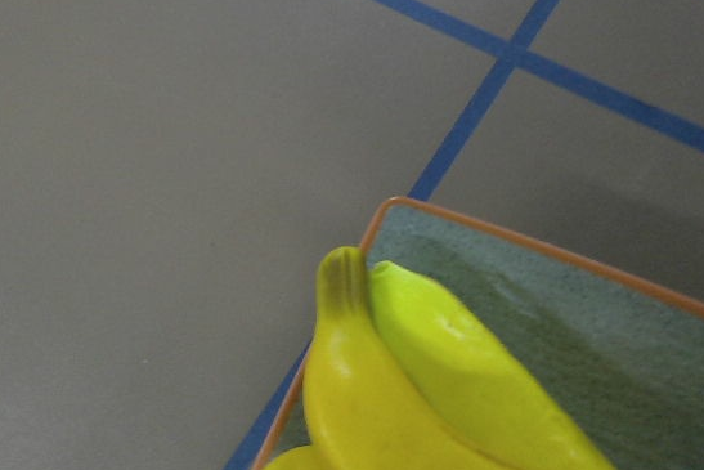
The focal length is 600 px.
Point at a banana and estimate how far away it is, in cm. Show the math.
Location: (476, 385)
Endpoints: (446, 421), (514, 357)
Apparent span = √((514 − 446)² + (421 − 357)²) = 93 px
True span ≈ 3.1 cm
Distance = focal length × true span ÷ apparent span = 600 × 3.1 ÷ 93 = 20.0 cm
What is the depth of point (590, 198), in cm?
27.3
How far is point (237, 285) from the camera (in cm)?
31.9
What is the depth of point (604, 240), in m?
0.27
